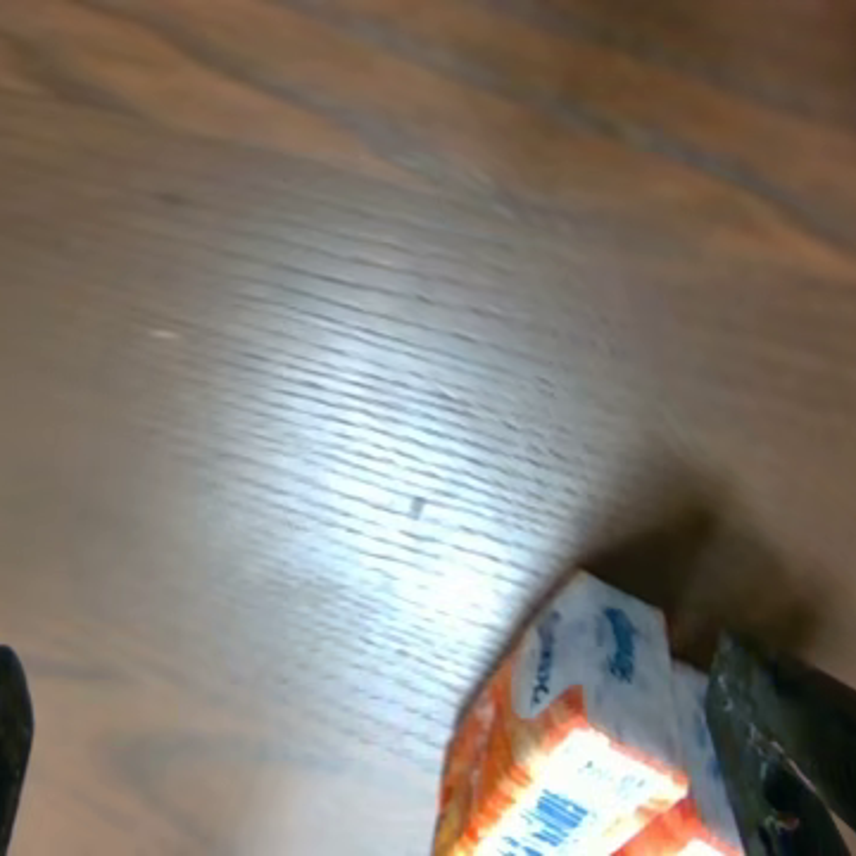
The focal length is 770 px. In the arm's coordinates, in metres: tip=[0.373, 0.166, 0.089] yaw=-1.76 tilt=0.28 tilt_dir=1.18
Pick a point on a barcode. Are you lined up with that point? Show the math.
Barcode: pixel (557, 816)
Where the gripper would land: (467, 421)
Gap right in the image ~ 0.029 m
Gap up in the image ~ -0.064 m
Image right, in the arm's axes = (cos(yaw), sin(yaw)) = (cos(-1.76), sin(-1.76)) = (-0.188, -0.982)
Image up, in the arm's axes = (-sin(yaw), cos(yaw)) = (0.982, -0.188)
Move = gap right * image right + gap up * image up = 0.029 * (-0.188, -0.982) + (-0.064) * (0.982, -0.188) = (-0.068, -0.016) m
Target = tip + move = (0.373, 0.166) + (-0.068, -0.016) = (0.305, 0.150) m
Length of the move = sqrt((-0.068)**2 + (-0.016)**2) = 0.070 m
Lined up (within 0.02 m)? 0.070 >= 0.02, so no
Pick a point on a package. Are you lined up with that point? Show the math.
Package: pixel (562, 762)
Where the gripper would land: (467, 421)
Gap right in the image ~ 0.029 m
Gap up in the image ~ -0.049 m
Image right, in the arm's axes = (cos(yaw), sin(yaw)) = (cos(-1.76), sin(-1.76)) = (-0.188, -0.982)
Image up, in the arm's axes = (-sin(yaw), cos(yaw)) = (0.982, -0.188)
Move = gap right * image right + gap up * image up = 0.029 * (-0.188, -0.982) + (-0.049) * (0.982, -0.188) = (-0.054, -0.019) m
Target = tip + move = (0.373, 0.166) + (-0.054, -0.019) = (0.319, 0.147) m
Length of the move = sqrt((-0.054)**2 + (-0.019)**2) = 0.057 m
Lined up (within 0.02 m)? 0.057 >= 0.02, so no
